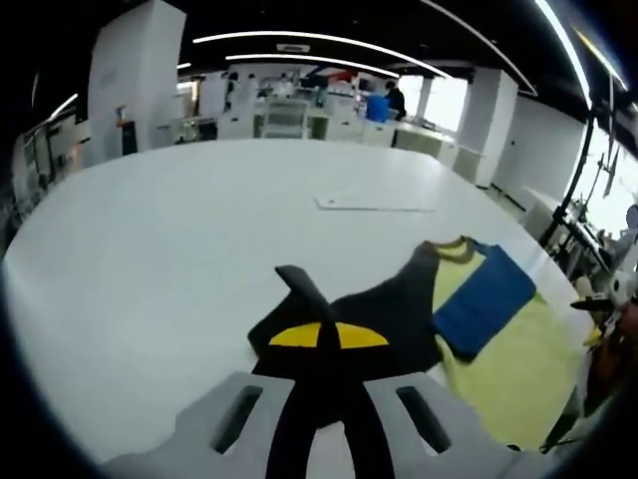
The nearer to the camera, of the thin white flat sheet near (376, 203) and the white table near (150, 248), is the white table.
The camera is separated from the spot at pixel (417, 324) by 222mm.
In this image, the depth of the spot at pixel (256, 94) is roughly 1767mm.
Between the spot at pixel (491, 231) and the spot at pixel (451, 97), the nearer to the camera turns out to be the spot at pixel (491, 231).
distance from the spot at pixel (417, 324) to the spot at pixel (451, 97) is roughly 5855mm
